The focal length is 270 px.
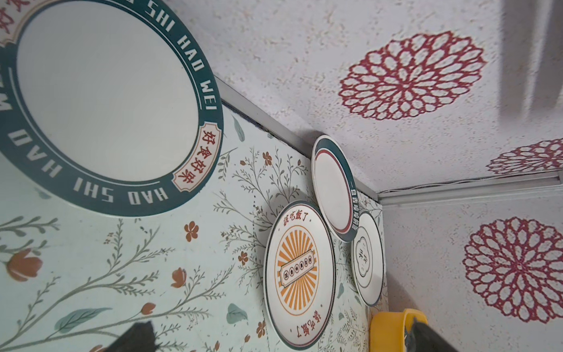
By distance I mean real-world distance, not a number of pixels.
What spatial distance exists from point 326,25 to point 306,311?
33.8 cm

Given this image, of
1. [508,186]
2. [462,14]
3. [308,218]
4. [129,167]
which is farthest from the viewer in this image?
[508,186]

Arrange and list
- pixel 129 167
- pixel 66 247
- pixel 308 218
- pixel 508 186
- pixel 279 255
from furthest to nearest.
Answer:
pixel 508 186, pixel 308 218, pixel 279 255, pixel 129 167, pixel 66 247

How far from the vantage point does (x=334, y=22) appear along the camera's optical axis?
0.274 meters

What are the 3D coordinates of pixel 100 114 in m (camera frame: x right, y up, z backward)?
(-0.135, 0.043, -0.202)

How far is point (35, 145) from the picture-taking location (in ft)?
0.538

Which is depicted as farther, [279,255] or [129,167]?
[279,255]

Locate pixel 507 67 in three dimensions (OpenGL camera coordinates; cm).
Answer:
(26.6, 11.9, -32.2)

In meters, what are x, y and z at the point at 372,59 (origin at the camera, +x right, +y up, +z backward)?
(0.106, 0.127, -0.319)

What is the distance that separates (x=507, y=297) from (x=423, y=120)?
470 mm

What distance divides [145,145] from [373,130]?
0.378m

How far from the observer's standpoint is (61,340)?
166mm

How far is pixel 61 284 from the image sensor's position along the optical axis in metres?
0.171

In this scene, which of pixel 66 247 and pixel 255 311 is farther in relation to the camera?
pixel 255 311

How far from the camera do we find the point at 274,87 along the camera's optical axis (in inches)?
14.55

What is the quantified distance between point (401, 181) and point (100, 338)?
0.703 metres

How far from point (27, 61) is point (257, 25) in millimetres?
190

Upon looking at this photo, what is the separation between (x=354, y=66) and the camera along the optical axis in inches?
13.04

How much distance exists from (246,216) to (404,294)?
24.14 inches

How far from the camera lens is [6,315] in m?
0.149

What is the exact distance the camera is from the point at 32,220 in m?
0.165

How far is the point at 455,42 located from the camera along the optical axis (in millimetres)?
291

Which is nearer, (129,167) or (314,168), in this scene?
(129,167)
